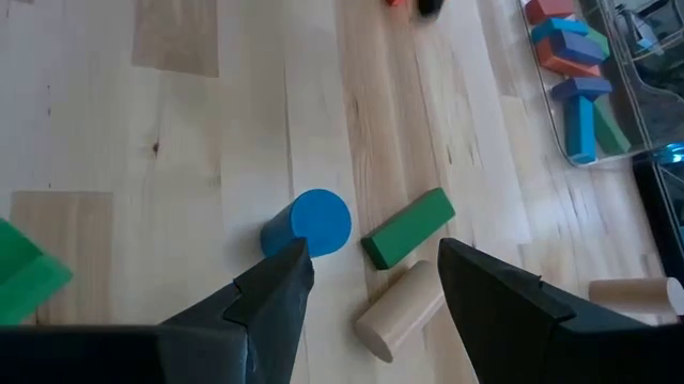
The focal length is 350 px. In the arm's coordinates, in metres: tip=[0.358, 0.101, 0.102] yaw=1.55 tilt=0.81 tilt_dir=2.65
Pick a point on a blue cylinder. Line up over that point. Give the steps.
Blue cylinder: pixel (310, 226)
Going straight down, the gripper lands at: (287, 281)
Error right in the image ~ -0.008 m (measured in the arm's xy plane; from this camera angle, the point appears right of the landing spot)
Error up in the image ~ 0.018 m
Image right, in the arm's axes = (cos(yaw), sin(yaw)) = (cos(1.55), sin(1.55)) = (0.021, 1.000)
Image up, in the arm's axes = (-sin(yaw), cos(yaw)) = (-1.000, 0.021)
Move = error right * image right + error up * image up = -0.008 * (0.021, 1.000) + 0.018 * (-1.000, 0.021) = (-0.018, -0.008) m
Target = tip + move = (0.358, 0.101) + (-0.018, -0.008) = (0.340, 0.093) m
Distance to move = sqrt((-0.018)**2 + (-0.008)**2) = 0.01970 m
Lined up to begin with (within 0.02 m)? 0.01970 < 0.02, so yes
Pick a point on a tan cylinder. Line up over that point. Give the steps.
Tan cylinder: pixel (399, 309)
Going straight down, the gripper lands at: (287, 281)
Error right in the image ~ 0.061 m
Error up in the image ~ -0.015 m
Image right, in the arm's axes = (cos(yaw), sin(yaw)) = (cos(1.55), sin(1.55)) = (0.021, 1.000)
Image up, in the arm's axes = (-sin(yaw), cos(yaw)) = (-1.000, 0.021)
Move = error right * image right + error up * image up = 0.061 * (0.021, 1.000) + (-0.015) * (-1.000, 0.021) = (0.016, 0.061) m
Target = tip + move = (0.358, 0.101) + (0.016, 0.061) = (0.374, 0.162) m
Distance to move = sqrt(0.016**2 + 0.061**2) = 0.063 m
Lined up to begin with (within 0.02 m)? 0.063 >= 0.02, so no
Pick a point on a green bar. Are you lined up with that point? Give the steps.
Green bar: pixel (407, 226)
Going straight down, the gripper lands at: (287, 281)
Error right in the image ~ 0.076 m
Error up in the image ~ 0.040 m
Image right, in the arm's axes = (cos(yaw), sin(yaw)) = (cos(1.55), sin(1.55)) = (0.021, 1.000)
Image up, in the arm's axes = (-sin(yaw), cos(yaw)) = (-1.000, 0.021)
Move = error right * image right + error up * image up = 0.076 * (0.021, 1.000) + 0.040 * (-1.000, 0.021) = (-0.038, 0.077) m
Target = tip + move = (0.358, 0.101) + (-0.038, 0.077) = (0.320, 0.178) m
Distance to move = sqrt((-0.038)**2 + 0.077**2) = 0.086 m
Lined up (within 0.02 m)? 0.086 >= 0.02, so no
